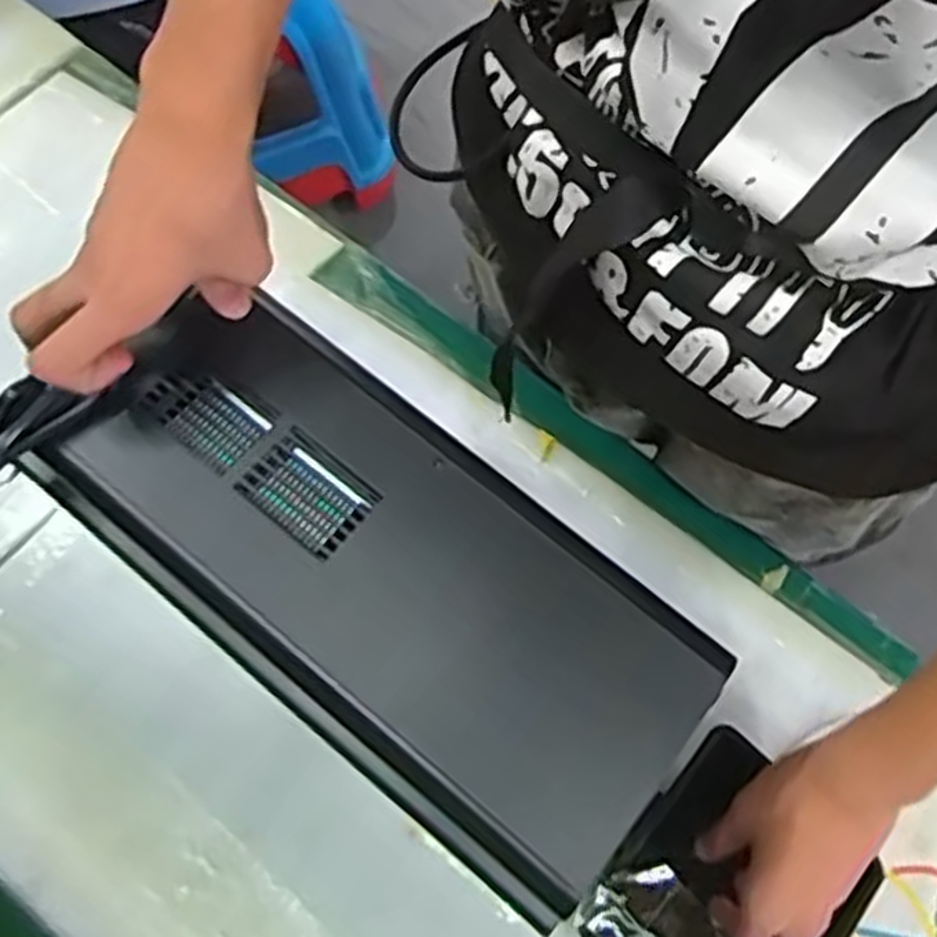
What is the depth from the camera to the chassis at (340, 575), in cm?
47.0
